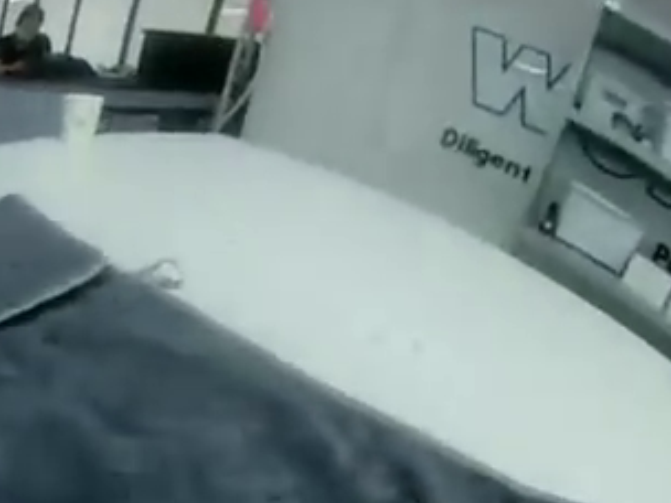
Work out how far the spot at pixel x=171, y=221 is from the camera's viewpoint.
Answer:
approx. 44.4 centimetres
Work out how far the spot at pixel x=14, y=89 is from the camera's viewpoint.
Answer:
approx. 205.7 centimetres
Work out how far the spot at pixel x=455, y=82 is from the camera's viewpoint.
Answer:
approx. 243.8 centimetres
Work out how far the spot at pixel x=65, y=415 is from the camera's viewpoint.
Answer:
approx. 17.1 centimetres
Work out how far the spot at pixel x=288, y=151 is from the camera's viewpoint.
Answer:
approx. 273.0 centimetres
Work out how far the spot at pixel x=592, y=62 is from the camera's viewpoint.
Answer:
approx. 206.1 centimetres
